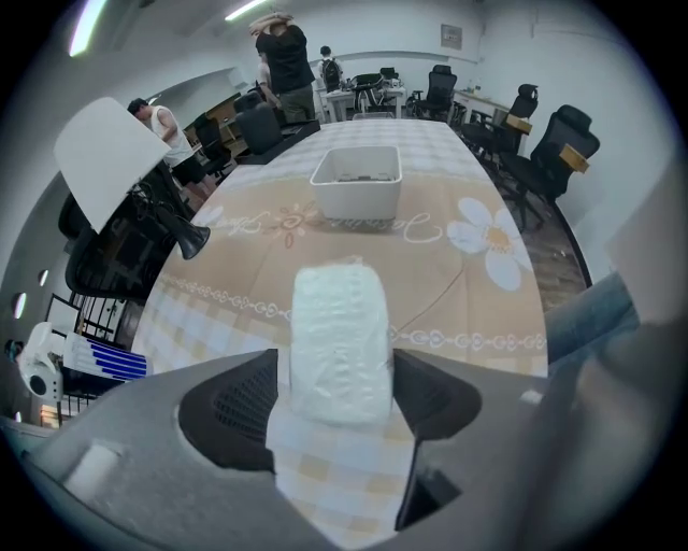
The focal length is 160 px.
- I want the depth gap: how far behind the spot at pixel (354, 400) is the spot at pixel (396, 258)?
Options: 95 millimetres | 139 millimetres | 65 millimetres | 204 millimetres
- 139 millimetres
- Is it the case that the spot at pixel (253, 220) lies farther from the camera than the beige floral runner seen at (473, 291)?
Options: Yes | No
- Yes
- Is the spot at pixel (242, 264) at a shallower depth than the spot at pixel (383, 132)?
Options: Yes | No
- Yes
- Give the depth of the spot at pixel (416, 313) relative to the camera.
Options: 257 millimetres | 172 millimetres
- 172 millimetres
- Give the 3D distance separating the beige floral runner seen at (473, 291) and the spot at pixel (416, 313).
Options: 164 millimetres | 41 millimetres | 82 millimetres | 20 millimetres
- 82 millimetres
